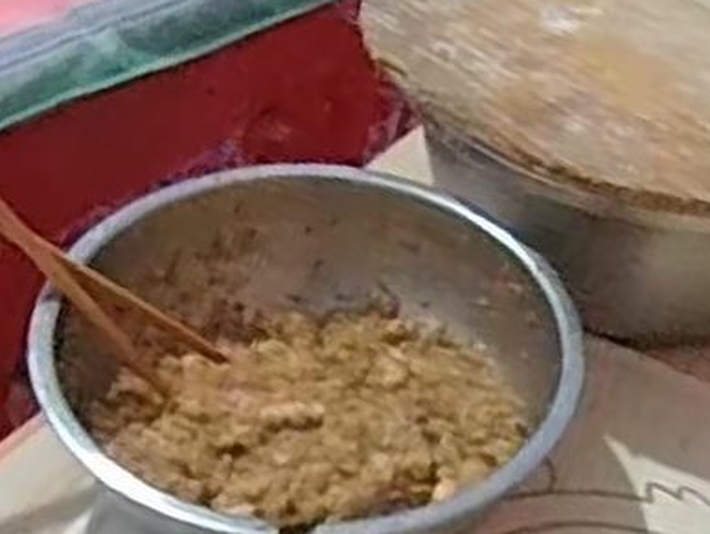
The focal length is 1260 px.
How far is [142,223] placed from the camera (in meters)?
0.607

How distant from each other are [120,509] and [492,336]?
0.194 metres

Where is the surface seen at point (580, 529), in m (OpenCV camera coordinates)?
(0.099, 0.114, 0.560)

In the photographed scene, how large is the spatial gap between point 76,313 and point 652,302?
0.293 m

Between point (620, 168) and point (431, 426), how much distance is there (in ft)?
0.481

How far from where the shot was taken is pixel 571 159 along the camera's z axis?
570 millimetres

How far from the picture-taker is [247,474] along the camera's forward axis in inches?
21.23

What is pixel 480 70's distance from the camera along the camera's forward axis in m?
0.629

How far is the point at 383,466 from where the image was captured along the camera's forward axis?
55.1 centimetres

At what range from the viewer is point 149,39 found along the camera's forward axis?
1034 mm

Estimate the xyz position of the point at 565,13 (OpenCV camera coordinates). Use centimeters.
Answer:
(11.6, -13.9, 68.1)

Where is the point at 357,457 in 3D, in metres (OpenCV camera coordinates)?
(0.002, 0.081, 0.550)

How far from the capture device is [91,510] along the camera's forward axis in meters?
0.569

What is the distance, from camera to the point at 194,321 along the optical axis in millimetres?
641

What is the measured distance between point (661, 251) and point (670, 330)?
0.044 metres

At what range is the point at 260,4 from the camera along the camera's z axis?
1.120m
